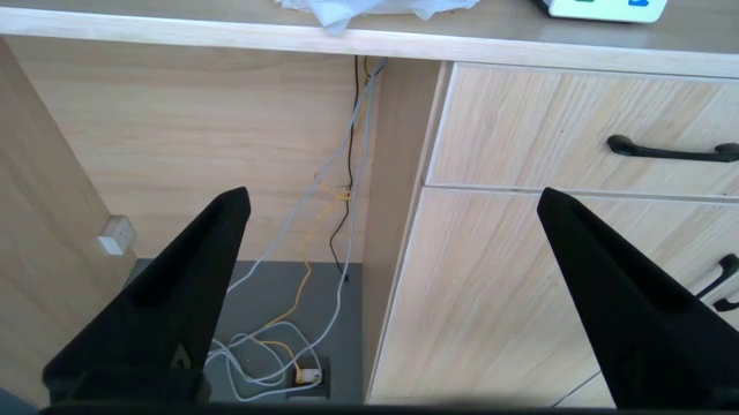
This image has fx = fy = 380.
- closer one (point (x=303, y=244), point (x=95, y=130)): point (x=95, y=130)
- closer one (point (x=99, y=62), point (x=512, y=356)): point (x=512, y=356)
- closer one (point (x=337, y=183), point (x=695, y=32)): point (x=695, y=32)
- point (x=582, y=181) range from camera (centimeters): 33.4
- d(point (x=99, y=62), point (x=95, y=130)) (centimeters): 17.6
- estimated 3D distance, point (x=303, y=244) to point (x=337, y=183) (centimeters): 27.0
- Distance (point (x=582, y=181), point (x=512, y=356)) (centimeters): 36.8
